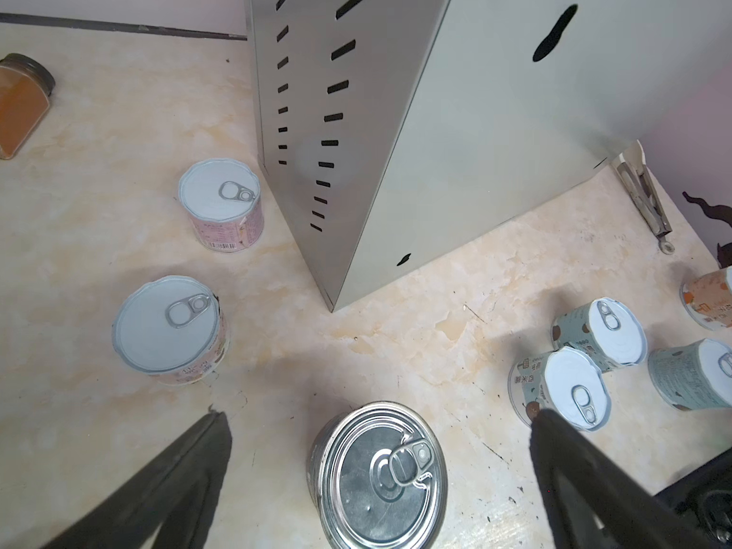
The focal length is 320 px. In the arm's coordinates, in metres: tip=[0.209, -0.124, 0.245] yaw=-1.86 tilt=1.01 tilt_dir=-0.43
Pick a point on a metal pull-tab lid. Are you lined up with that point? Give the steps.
Metal pull-tab lid: at (198, 301)
Going straight down, the gripper lands at: (328, 443)
Gap right in the picture ~ -0.111 m
Gap up in the picture ~ 0.099 m
Picture right, in the arm's axes = (cos(yaw), sin(yaw)) = (cos(-1.86), sin(-1.86)) = (-0.285, -0.958)
Picture up, in the arm's axes = (-sin(yaw), cos(yaw)) = (0.958, -0.285)
Move = gap right * picture right + gap up * picture up = -0.111 * (-0.285, -0.958) + 0.099 * (0.958, -0.285) = (0.126, 0.078) m
Goal = tip + move = (0.209, -0.124) + (0.126, 0.078) = (0.335, -0.046) m
Distance to move = sqrt(0.126**2 + 0.078**2) = 0.148 m
Lined up (within 0.02 m)? 0.148 >= 0.02, so no
